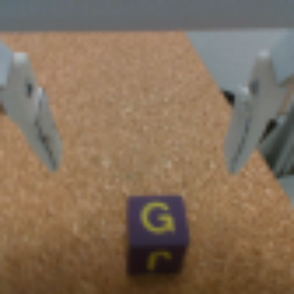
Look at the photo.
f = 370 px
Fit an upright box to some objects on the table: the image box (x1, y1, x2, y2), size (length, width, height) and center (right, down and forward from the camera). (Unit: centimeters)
- purple letter cube: [126, 196, 189, 273], [3.4, 3.4, 3.6], [0.5, 5.6, 22.9] cm

